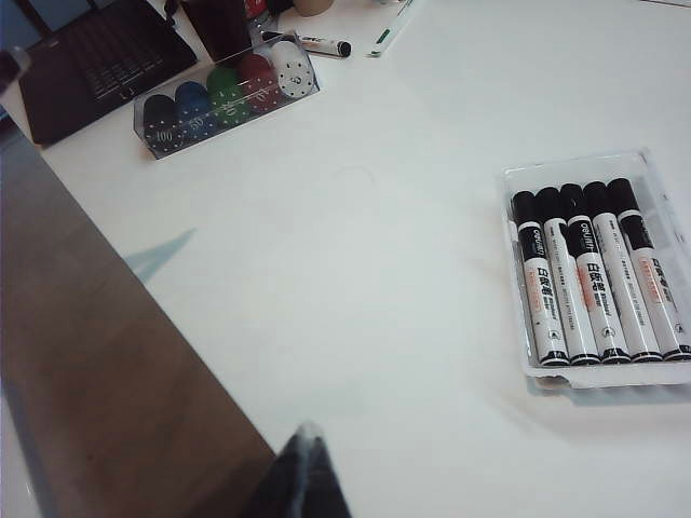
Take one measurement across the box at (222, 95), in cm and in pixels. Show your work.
True size ≈ 20.2 cm
Edge pixels: (136, 131), (309, 60)
Size in the image = √((309 − 136)² + (131 − 60)²) = 187 px
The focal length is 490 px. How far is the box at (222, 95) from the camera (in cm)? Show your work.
Depth = focal length × true size / size in the image = 490 × 20.2 / 187 = 52.9 cm
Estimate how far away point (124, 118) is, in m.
0.643
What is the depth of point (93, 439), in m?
1.267
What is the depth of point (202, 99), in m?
0.545
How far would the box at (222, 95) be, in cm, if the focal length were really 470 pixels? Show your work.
Depth = focal length × true size / size in the image = 470 × 20.2 / 187 = 50.8 cm
